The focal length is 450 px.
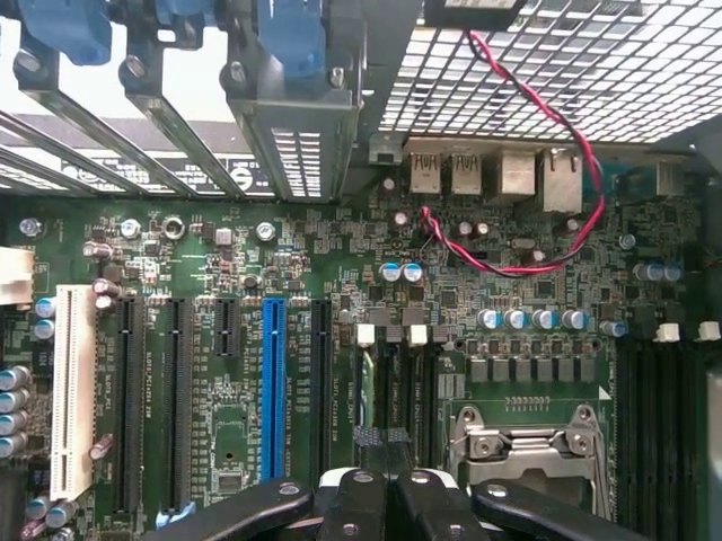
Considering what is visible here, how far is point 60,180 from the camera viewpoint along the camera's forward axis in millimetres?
167

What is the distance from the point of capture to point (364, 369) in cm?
19.1

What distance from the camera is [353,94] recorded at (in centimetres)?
9.4

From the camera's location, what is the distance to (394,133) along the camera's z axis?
167mm

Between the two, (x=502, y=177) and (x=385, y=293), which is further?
(x=385, y=293)

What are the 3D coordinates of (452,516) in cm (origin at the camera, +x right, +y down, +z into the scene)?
(1.7, 4.4, 8.0)

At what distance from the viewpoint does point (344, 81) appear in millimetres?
92

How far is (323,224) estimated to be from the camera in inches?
7.89

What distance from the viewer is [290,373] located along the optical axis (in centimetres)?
19.7

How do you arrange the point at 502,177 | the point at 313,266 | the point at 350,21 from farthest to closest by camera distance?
the point at 313,266, the point at 502,177, the point at 350,21

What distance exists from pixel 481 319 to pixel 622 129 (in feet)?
0.304

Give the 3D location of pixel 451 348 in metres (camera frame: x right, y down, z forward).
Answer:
(0.042, 0.033, 0.203)

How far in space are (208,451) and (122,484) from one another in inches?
1.39

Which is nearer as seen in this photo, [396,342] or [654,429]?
[396,342]

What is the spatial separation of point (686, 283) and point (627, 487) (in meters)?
0.102

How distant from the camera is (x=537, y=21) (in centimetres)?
9.5

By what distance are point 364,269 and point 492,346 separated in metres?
0.069

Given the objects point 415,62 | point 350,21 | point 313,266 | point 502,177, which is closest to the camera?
point 350,21

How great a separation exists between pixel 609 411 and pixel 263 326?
0.547ft

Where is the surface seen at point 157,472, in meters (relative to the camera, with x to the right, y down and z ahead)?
(-0.088, 0.086, 0.191)

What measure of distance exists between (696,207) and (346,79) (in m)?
0.210

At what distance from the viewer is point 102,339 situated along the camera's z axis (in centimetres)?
19.0

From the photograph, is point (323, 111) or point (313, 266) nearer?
point (323, 111)
